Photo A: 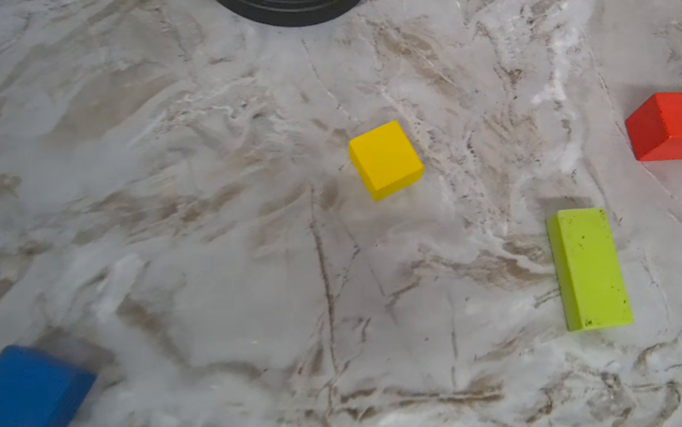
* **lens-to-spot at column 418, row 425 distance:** 19 cm
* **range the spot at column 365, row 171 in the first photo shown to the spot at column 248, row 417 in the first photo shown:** 12 cm
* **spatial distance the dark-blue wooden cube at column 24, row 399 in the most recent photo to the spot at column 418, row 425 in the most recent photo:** 16 cm
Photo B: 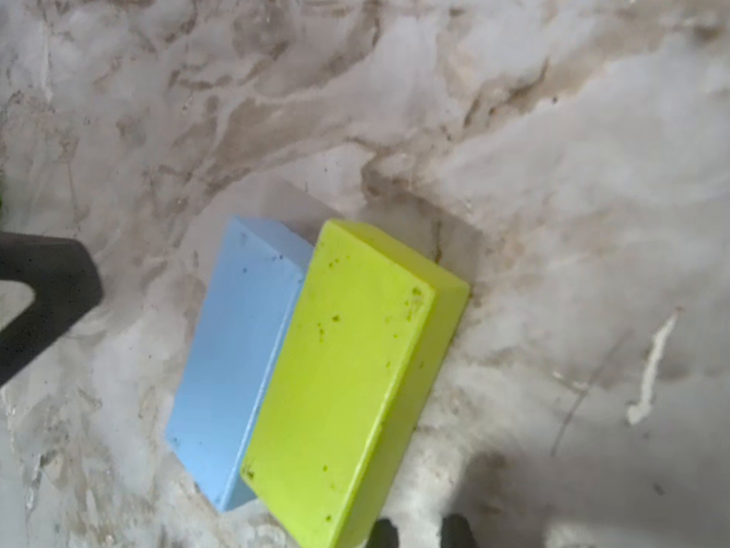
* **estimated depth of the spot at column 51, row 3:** 22 cm
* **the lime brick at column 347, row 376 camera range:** 10 cm
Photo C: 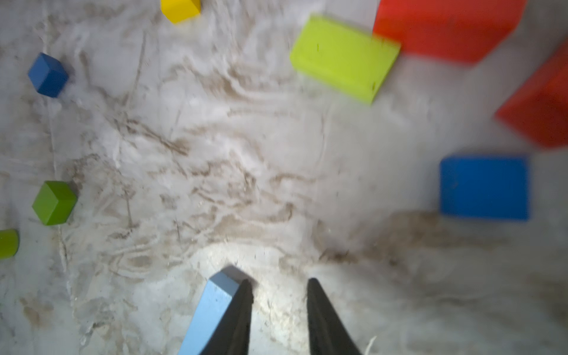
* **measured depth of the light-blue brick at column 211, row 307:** 13 cm
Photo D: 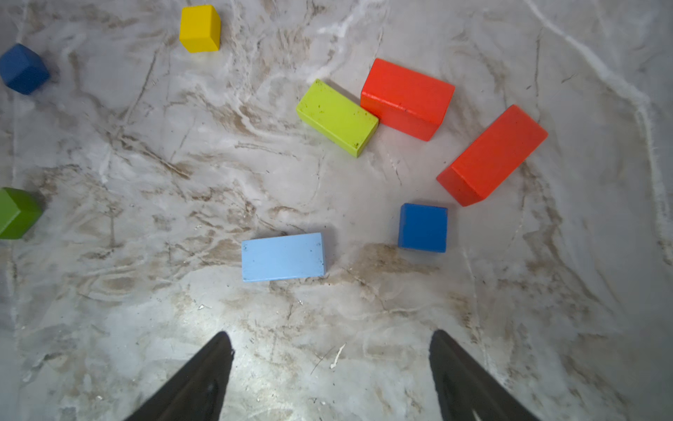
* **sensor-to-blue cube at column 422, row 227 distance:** 17 cm
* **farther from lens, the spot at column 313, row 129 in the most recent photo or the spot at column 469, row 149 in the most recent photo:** the spot at column 313, row 129 in the most recent photo
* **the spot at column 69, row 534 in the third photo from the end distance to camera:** 21 cm
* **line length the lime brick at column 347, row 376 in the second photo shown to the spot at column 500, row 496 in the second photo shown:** 4 cm
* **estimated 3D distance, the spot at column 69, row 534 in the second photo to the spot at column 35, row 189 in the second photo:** 13 cm
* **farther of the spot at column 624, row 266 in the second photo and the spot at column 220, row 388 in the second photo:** the spot at column 220, row 388 in the second photo
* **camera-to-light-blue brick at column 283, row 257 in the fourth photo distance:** 17 cm
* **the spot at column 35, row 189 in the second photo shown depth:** 23 cm
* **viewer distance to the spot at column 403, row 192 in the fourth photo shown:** 19 cm
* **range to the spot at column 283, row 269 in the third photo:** 14 cm
